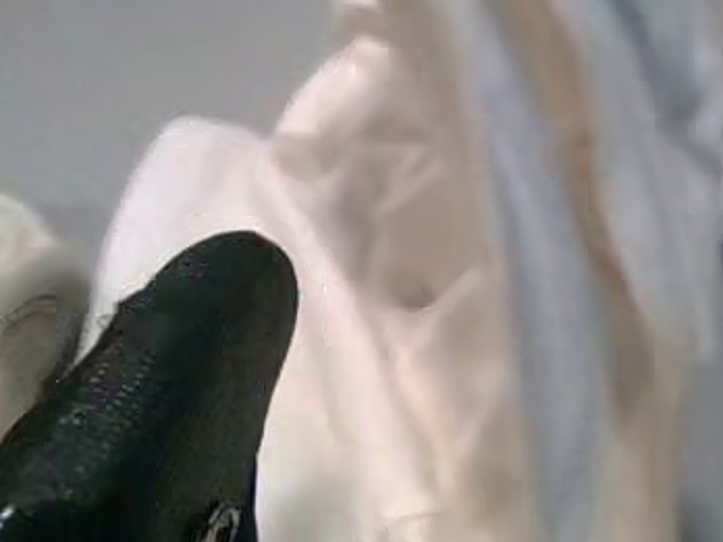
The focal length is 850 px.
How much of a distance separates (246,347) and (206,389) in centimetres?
1.3

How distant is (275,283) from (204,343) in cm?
2.4

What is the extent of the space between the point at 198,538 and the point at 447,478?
121 mm

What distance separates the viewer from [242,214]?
271 millimetres

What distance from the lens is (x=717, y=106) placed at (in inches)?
8.15

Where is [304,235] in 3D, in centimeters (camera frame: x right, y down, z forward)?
(-1.6, -1.0, 24.5)

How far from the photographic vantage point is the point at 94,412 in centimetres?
6.5

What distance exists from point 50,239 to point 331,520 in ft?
0.560

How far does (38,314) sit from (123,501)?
0.219 m

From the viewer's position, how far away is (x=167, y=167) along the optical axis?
30.1cm

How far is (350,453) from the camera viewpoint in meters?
0.212

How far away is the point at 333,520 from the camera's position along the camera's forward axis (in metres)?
0.212

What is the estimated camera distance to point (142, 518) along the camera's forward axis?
2.54 inches

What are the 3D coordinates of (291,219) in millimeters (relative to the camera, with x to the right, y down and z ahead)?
(-20, -15, 251)

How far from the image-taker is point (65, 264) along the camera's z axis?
0.287m

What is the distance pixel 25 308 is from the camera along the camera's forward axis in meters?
0.260

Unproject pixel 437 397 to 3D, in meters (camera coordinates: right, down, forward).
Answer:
(0.018, 0.029, 0.198)
